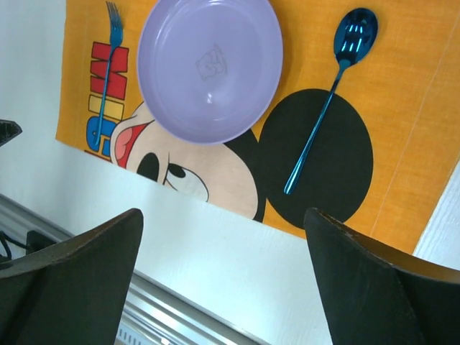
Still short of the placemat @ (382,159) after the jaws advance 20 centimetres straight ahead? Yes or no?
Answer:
no
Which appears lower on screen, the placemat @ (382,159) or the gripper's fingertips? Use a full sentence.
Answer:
The gripper's fingertips are lower in the shot.
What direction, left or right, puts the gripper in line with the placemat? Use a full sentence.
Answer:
Relative to the end effector, the placemat falls on the right.
